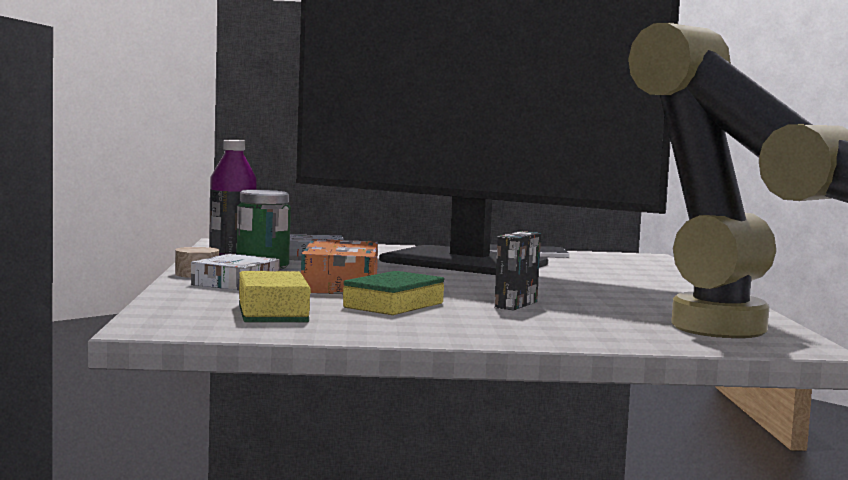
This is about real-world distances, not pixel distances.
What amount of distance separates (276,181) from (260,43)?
0.825 ft

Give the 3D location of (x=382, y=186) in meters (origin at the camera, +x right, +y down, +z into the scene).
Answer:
(-0.064, -0.082, 1.810)

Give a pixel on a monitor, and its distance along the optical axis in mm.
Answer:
[481,109], 1722 mm

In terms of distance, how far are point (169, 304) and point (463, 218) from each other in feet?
1.85

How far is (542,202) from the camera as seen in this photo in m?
1.69

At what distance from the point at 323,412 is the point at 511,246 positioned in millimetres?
947

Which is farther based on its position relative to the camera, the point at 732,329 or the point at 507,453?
the point at 507,453

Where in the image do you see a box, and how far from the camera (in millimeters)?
(228, 270), 1443 millimeters

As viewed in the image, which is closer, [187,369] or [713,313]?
[187,369]

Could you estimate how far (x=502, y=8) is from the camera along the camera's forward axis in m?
1.69

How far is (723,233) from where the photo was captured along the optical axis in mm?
1258

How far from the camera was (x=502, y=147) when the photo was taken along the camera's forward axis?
171.3cm

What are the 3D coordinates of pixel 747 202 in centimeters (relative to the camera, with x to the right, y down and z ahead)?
(113.4, -13.1, 412.2)

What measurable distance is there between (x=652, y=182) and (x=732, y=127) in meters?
0.35

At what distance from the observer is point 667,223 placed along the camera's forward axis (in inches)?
171.43

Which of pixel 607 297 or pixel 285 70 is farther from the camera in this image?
pixel 285 70

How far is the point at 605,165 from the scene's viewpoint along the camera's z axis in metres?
1.64

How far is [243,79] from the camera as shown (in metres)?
2.13

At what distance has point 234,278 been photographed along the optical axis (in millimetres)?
1441
